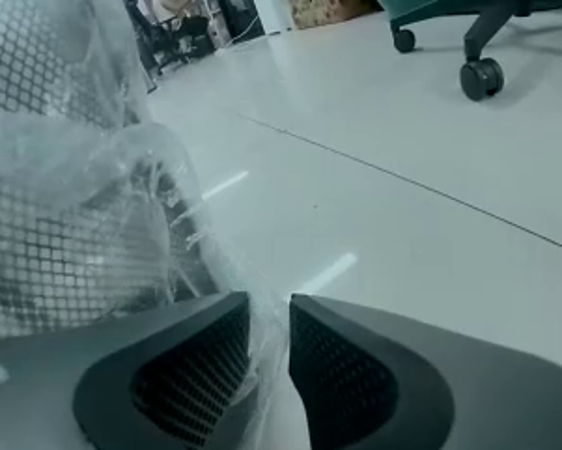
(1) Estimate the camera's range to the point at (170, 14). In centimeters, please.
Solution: 282 centimeters
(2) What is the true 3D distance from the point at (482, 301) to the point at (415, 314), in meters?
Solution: 0.05 meters
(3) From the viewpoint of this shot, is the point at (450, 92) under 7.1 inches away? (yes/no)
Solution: No
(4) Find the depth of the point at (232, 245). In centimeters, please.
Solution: 33 centimeters
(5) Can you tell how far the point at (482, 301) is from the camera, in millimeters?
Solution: 188 millimeters
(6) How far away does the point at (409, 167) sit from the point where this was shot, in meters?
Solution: 0.32 meters
